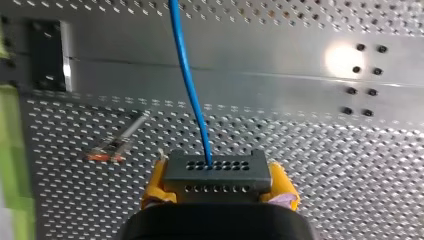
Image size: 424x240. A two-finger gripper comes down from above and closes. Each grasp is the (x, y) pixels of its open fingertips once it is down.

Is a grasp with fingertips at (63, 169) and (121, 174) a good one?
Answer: No

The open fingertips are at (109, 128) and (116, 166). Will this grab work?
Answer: Yes

